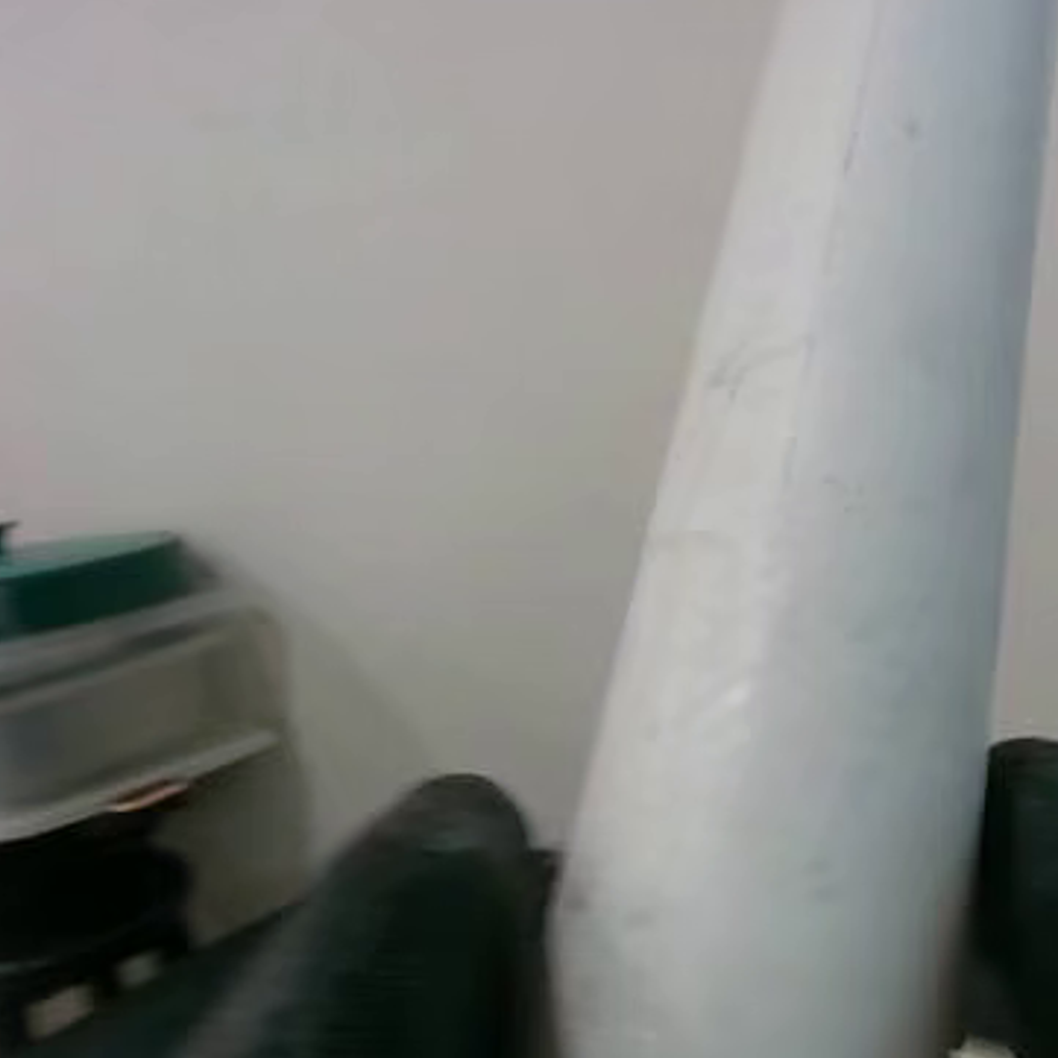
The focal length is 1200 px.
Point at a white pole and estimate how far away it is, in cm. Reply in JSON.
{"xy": [757, 921], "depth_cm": 7.9}
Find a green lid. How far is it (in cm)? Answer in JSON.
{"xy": [1, 596], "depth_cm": 85.6}
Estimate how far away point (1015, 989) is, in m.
0.080
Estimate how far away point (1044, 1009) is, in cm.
7.6
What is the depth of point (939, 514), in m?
0.090
